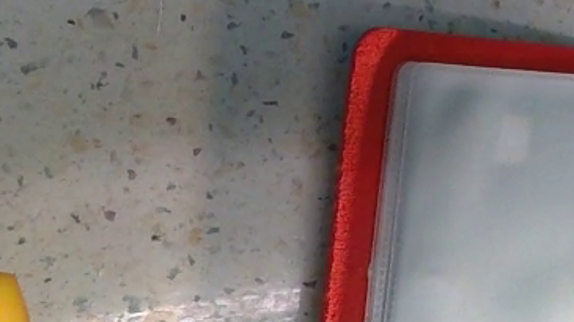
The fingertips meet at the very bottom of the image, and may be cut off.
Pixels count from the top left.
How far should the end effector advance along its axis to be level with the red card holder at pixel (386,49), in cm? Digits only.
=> 5.3
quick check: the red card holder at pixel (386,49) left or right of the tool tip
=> right
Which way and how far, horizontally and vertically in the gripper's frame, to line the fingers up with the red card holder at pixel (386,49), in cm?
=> right 1.2, up 2.1
